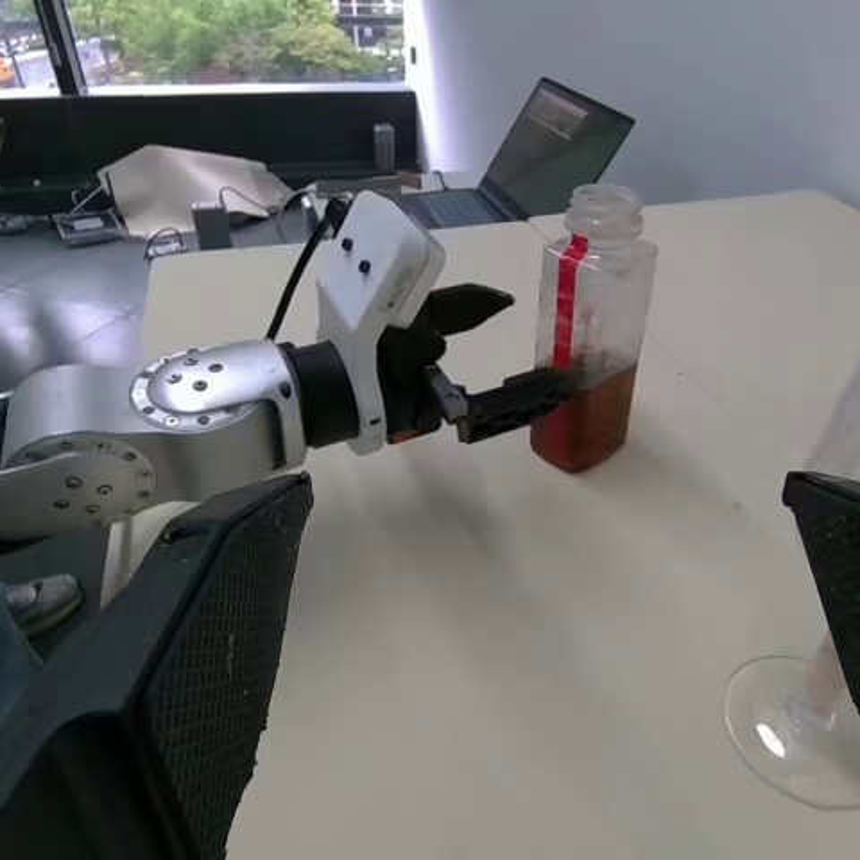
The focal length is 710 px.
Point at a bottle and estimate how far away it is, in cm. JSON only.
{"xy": [597, 269], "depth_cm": 34.7}
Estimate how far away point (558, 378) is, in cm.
34.9
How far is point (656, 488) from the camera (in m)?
0.408
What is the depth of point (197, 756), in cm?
6.4
